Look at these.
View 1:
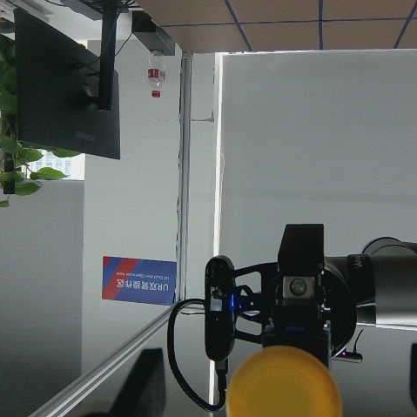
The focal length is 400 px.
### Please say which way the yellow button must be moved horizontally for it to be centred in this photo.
left

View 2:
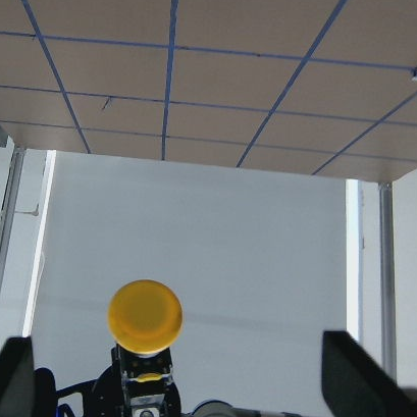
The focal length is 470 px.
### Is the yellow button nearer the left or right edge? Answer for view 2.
left

